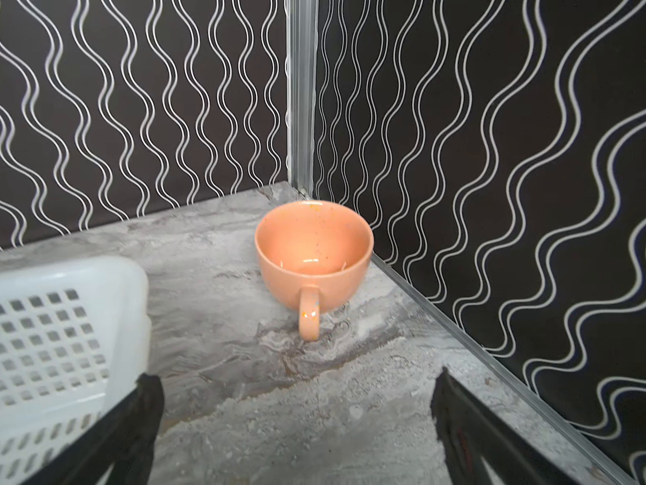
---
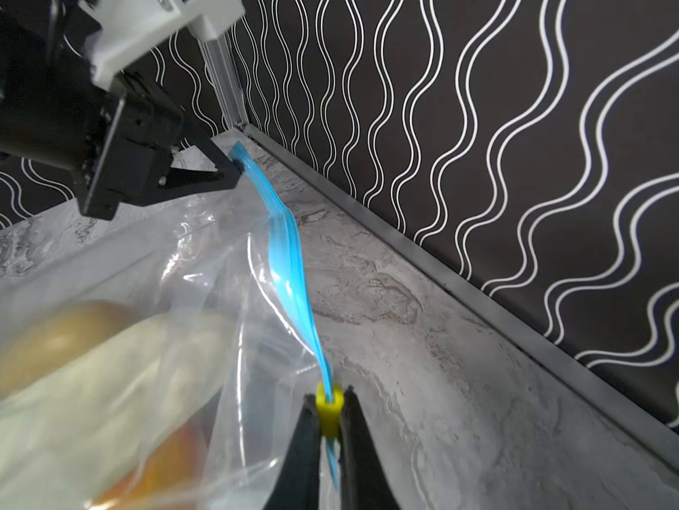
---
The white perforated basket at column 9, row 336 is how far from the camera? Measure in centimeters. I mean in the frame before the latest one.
16.7 centimetres
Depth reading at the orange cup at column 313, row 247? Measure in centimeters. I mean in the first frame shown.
33.1 centimetres
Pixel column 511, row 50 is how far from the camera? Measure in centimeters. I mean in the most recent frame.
17.5 centimetres
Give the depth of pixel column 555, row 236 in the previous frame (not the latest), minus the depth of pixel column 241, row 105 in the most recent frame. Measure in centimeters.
-25.3 centimetres
